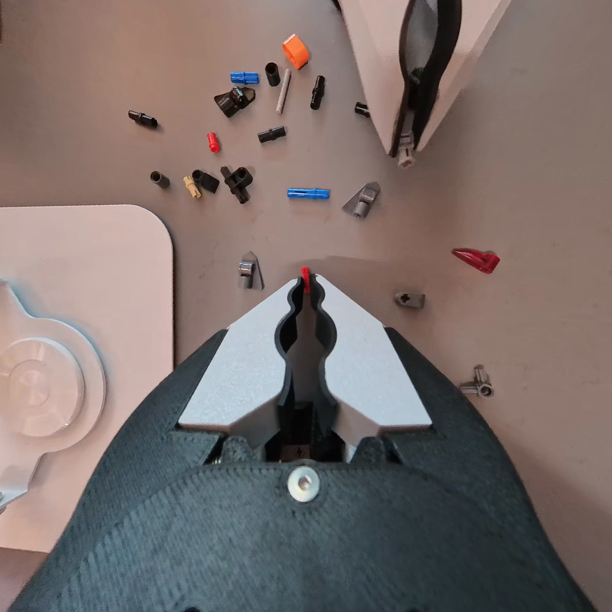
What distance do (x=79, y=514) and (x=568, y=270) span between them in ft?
0.709

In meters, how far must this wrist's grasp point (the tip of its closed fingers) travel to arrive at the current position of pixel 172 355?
0.095

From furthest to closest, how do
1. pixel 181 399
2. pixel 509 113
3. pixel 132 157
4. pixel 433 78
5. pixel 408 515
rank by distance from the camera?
1. pixel 132 157
2. pixel 509 113
3. pixel 433 78
4. pixel 181 399
5. pixel 408 515

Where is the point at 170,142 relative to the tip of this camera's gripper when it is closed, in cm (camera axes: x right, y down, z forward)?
(-8.4, -8.6, 0.7)

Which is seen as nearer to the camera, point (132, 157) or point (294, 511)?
point (294, 511)

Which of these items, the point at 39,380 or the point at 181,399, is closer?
the point at 181,399

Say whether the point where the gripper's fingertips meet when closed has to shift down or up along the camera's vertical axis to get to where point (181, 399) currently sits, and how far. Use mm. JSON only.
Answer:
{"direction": "down", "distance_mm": 41}

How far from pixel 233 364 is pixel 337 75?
171mm

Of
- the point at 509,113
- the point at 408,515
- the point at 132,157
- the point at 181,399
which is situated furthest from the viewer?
the point at 132,157

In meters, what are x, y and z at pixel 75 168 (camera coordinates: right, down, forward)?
(-0.147, -0.088, 0.164)

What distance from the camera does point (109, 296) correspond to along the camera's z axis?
0.531 feet

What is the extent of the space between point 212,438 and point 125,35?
0.239 metres

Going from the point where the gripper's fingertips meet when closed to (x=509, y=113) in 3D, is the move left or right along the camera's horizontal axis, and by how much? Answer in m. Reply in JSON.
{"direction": "right", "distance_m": 0.111}

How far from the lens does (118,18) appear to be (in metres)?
0.159

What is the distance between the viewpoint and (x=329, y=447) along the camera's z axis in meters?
0.152

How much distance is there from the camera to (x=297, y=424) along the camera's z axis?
0.153 metres

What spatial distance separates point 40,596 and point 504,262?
0.645ft

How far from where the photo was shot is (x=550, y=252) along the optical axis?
0.141 metres

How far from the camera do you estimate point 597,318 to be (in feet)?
0.459

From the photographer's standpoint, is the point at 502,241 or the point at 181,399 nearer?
the point at 181,399

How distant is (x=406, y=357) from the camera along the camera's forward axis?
8.2 cm

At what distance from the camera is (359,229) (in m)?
0.150

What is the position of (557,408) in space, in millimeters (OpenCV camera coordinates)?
(140, 57, 143)

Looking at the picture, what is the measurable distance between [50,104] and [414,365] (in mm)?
260

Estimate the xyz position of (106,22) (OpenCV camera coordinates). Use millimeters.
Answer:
(-123, -176, 159)

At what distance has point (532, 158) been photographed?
0.140 meters

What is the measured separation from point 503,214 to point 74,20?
0.286 metres
